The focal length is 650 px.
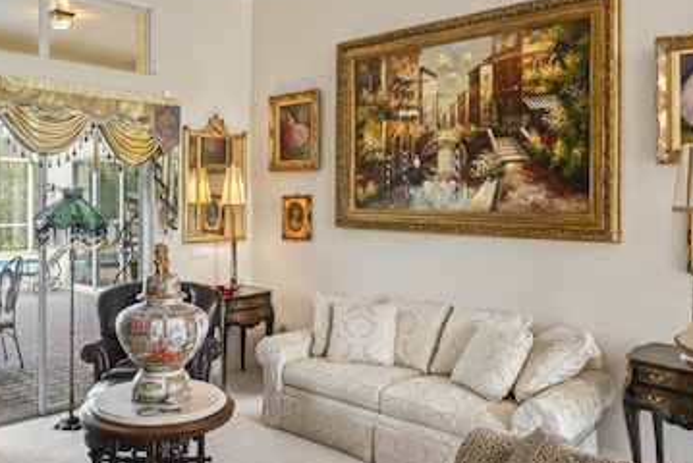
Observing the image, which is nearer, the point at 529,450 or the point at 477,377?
the point at 529,450

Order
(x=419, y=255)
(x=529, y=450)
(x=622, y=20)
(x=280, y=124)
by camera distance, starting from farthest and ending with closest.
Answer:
(x=280, y=124)
(x=419, y=255)
(x=622, y=20)
(x=529, y=450)

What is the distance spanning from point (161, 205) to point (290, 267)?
1255mm

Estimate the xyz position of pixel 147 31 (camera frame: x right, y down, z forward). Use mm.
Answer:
(-1661, -1668, 5166)

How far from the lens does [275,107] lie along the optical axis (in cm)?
572

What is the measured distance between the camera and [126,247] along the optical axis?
16.7 feet

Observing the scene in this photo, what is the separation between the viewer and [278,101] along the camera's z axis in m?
5.68

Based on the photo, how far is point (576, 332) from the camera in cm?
390

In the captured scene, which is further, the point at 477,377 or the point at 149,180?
the point at 149,180

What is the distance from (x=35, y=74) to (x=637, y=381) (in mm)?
4220

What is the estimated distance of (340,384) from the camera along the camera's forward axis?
164 inches

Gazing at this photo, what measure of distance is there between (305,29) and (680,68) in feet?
9.76

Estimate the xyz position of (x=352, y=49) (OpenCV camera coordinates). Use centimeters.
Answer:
(4, -147, 512)

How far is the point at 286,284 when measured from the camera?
226 inches

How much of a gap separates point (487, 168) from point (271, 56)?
2.43m

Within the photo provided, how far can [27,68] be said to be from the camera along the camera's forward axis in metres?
4.36

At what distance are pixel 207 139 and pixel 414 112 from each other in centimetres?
191

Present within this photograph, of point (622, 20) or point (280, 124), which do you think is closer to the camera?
point (622, 20)

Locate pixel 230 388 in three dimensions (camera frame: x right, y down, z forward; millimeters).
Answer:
(-967, 1284, 5394)

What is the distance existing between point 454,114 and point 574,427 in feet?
6.98

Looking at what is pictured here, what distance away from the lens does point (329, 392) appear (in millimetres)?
4215

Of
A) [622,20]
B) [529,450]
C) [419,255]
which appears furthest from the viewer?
[419,255]

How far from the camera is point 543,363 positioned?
146 inches
